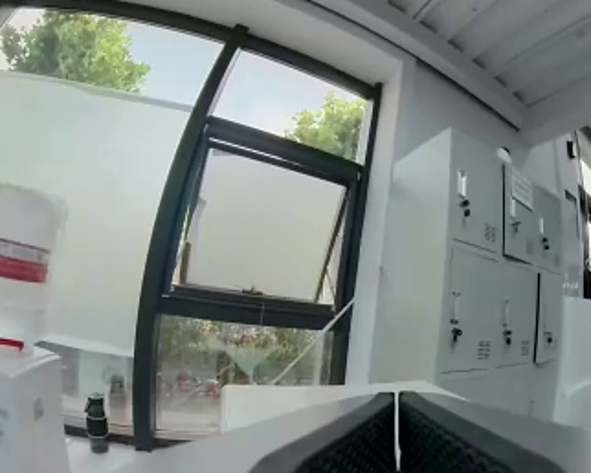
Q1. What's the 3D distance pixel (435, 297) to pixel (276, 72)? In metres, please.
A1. 1.62

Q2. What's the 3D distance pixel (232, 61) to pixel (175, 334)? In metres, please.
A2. 1.44

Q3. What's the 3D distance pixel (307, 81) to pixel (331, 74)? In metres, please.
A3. 0.16

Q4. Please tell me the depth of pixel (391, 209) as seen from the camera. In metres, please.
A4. 1.21

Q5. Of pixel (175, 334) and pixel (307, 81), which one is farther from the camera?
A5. pixel (307, 81)

